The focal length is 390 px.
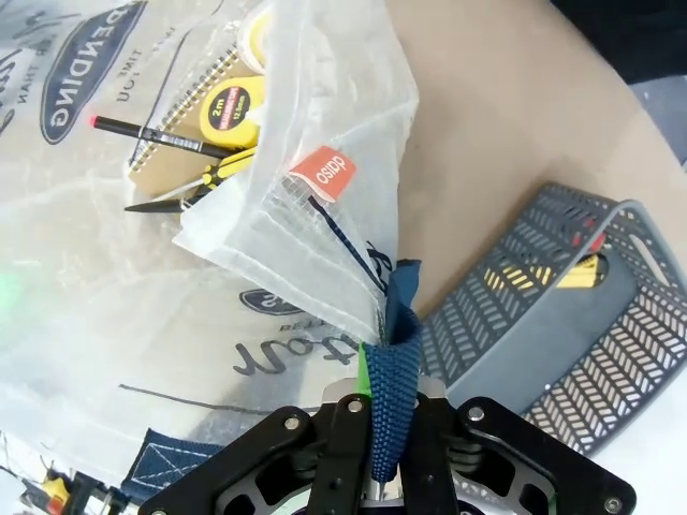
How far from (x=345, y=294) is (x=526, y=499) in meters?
0.079

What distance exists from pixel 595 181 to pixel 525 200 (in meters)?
0.083

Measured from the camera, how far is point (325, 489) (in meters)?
0.074

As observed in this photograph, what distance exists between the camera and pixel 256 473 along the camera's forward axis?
8.4 centimetres

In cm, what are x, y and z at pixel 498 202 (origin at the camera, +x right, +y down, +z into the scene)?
(15.3, -6.3, 34.8)

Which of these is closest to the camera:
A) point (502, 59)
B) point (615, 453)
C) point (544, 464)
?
point (544, 464)

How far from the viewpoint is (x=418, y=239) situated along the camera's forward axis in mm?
365

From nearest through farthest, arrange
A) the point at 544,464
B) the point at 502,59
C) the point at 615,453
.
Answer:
the point at 544,464 < the point at 502,59 < the point at 615,453

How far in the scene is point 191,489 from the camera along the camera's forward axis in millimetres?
75

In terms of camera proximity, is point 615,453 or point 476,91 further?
point 615,453

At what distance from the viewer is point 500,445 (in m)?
0.085

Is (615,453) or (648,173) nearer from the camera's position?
(648,173)

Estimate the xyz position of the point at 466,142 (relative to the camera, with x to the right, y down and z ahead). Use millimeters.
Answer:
(118, -116, 333)

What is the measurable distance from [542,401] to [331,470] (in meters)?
0.409

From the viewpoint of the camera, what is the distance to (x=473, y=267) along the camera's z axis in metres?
0.357

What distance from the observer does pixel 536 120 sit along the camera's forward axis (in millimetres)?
319

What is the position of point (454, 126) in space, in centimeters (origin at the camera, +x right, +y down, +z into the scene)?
(10.6, -13.0, 32.9)

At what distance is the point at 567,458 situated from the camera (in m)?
0.074

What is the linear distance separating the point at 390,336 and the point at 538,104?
12.25 inches

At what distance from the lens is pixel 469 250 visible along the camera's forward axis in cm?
36.5

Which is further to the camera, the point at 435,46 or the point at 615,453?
the point at 615,453

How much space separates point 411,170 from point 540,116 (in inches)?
5.43

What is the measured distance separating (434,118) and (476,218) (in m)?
0.102
